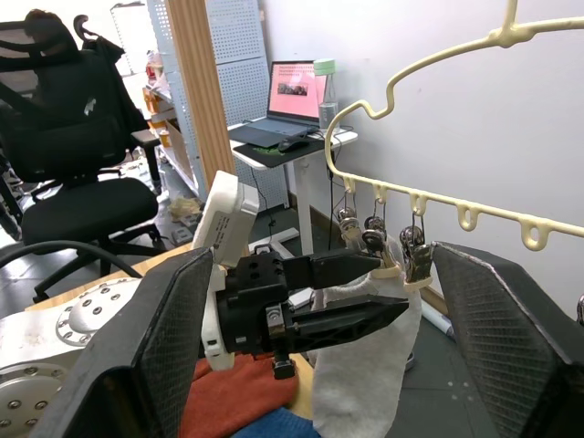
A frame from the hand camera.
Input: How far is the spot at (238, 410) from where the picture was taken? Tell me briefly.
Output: 37.6 centimeters from the camera.
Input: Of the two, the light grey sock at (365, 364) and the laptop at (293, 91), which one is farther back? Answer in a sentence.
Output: The laptop is further away.
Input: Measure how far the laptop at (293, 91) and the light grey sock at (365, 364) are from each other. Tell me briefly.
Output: Around 126.2 centimeters.
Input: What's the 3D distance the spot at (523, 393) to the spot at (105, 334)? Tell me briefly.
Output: Around 7.8 centimeters, point to point.
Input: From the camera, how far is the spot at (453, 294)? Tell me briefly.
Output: 9.6 centimeters.
